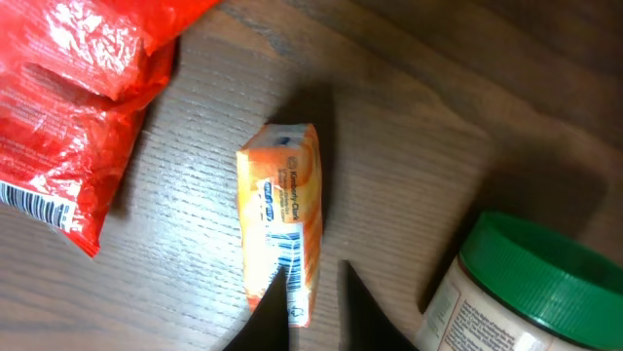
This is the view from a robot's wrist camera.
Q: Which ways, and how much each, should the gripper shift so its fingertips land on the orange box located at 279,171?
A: Left: 0.4 inches, up: 1.2 inches and forward: 0.9 inches
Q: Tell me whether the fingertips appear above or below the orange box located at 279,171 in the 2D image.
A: Below
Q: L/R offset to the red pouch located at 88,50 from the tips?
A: Left: 3.2 inches
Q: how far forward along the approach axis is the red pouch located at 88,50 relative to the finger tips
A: 2.1 inches
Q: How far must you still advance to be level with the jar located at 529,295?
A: 0.7 inches
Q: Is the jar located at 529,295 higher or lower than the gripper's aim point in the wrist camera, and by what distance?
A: Down: 0.8 inches
